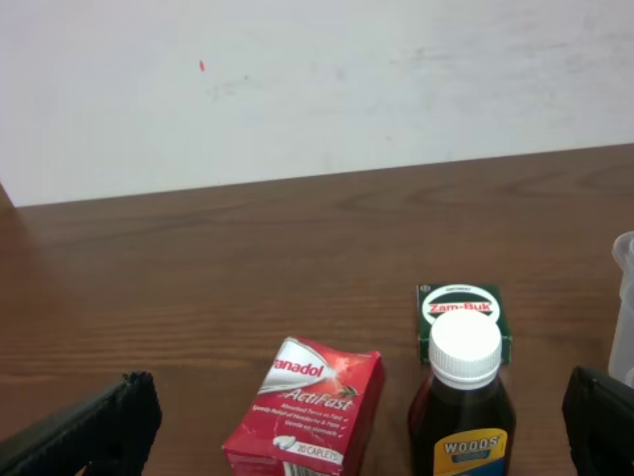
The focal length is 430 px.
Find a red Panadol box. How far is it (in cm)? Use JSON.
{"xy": [299, 436], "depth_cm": 23.4}
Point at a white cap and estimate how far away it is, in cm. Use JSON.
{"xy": [466, 331], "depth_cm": 18.3}
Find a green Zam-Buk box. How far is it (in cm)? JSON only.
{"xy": [443, 298], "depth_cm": 32.9}
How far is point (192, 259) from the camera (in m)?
0.472
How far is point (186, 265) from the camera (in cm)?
46.6
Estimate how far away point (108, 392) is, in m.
0.079
